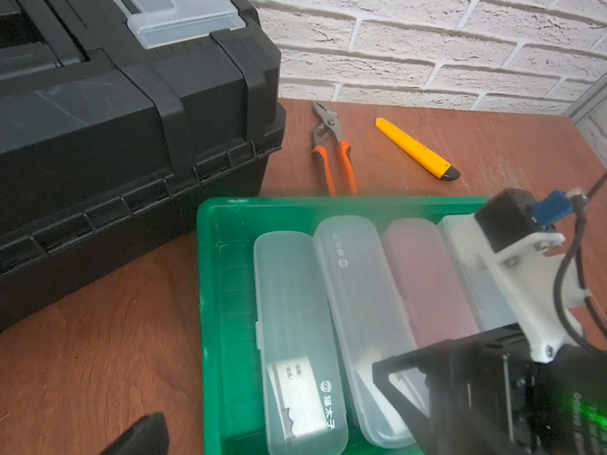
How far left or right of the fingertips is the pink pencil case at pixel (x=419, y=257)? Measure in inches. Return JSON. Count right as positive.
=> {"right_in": 5.1}
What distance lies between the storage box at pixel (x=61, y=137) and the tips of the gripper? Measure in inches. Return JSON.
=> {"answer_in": 7.8}
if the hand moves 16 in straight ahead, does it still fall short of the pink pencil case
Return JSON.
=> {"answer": false}
